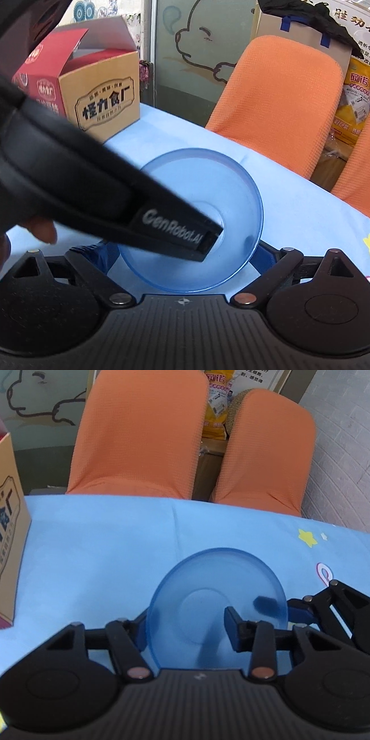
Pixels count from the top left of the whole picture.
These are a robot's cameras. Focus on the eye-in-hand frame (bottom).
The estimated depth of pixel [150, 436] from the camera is 0.53 m.
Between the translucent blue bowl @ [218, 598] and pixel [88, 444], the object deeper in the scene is pixel [88, 444].
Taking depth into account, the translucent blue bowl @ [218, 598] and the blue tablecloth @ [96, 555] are 0.12 m apart.
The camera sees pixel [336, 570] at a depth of 0.26 m.
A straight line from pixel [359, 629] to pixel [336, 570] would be 0.21 m long.
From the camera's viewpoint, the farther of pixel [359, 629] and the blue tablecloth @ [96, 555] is the blue tablecloth @ [96, 555].
